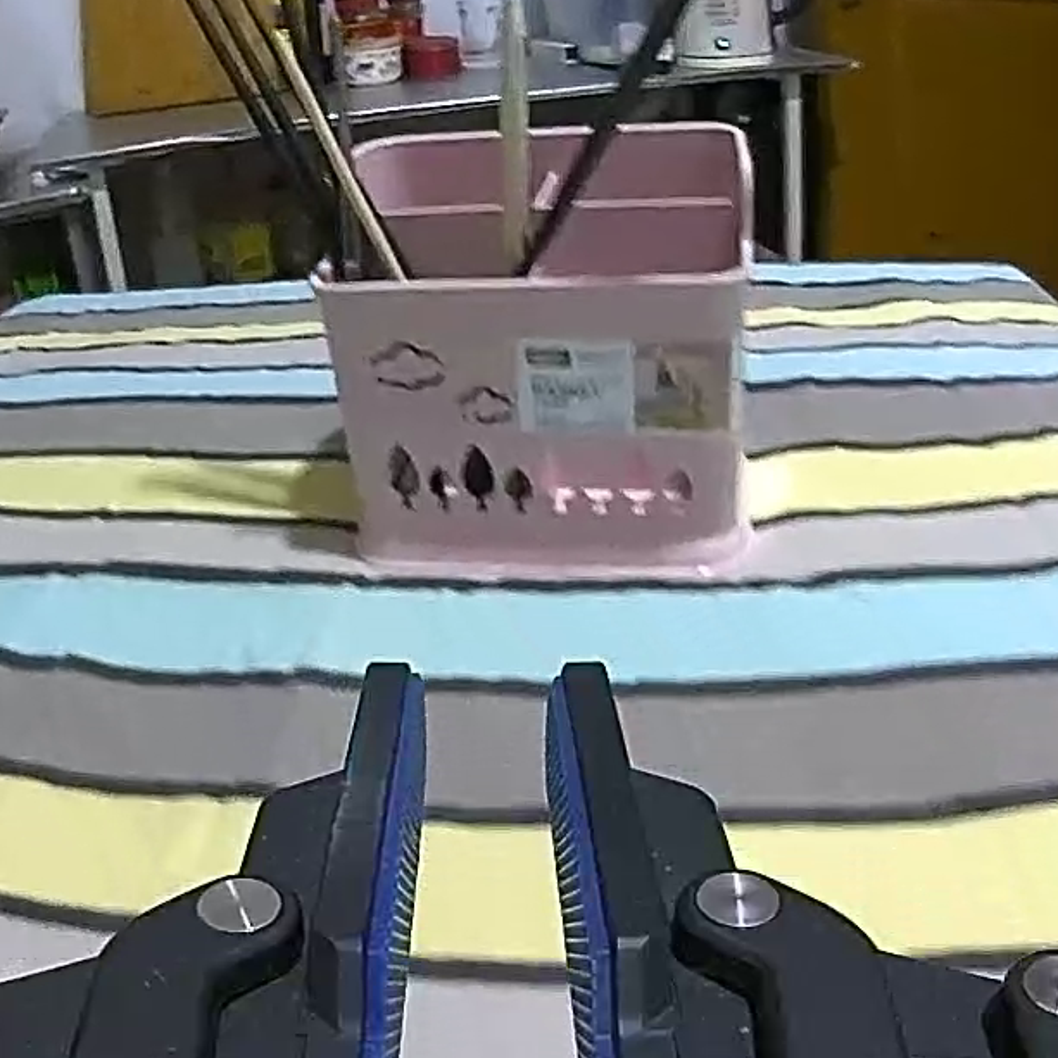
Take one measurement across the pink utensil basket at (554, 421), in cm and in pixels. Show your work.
True span ≈ 13.6 cm
Opposite edges: (333, 352), (740, 346)
Apparent span = √((740 − 333)² + (352 − 346)²) = 407 px
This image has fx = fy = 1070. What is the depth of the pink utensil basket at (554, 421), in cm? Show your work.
Depth = focal length × true span / apparent span = 1070 × 13.6 / 407 = 35.8 cm
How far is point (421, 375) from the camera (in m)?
0.36
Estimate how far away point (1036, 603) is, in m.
0.31
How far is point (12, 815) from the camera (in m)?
0.28
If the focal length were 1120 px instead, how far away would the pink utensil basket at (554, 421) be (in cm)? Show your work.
Depth = focal length × true span / apparent span = 1120 × 13.6 / 407 = 37.4 cm
